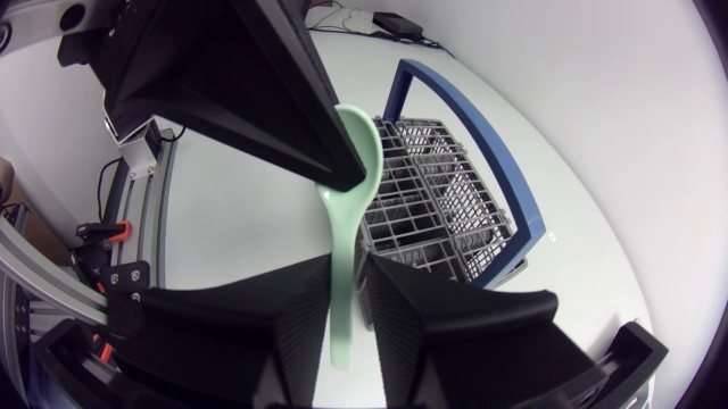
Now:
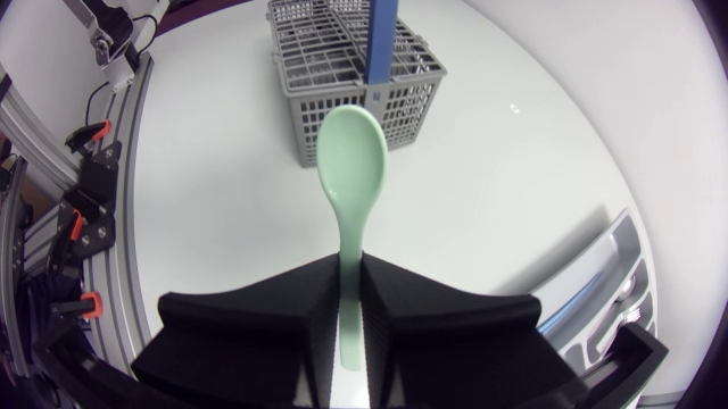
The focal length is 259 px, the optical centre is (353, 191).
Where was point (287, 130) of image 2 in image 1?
hidden
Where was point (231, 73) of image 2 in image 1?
[274, 188]
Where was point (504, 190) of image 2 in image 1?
hidden
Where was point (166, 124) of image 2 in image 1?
[200, 243]
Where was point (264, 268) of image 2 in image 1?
out of view
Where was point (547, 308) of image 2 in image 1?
out of view
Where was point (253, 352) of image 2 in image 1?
on the gripper
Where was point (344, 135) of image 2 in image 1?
moved
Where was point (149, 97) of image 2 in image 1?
[174, 193]
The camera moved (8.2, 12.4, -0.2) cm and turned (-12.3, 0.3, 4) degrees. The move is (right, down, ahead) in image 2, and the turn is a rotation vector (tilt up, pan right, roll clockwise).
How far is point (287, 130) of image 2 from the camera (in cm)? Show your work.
Match in image 1: hidden, so can't triangulate
Depth: about 31.8 cm
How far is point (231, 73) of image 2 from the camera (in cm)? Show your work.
Match in image 1: (274, 188)
Lens distortion: too large to triangulate
Depth: about 36.8 cm
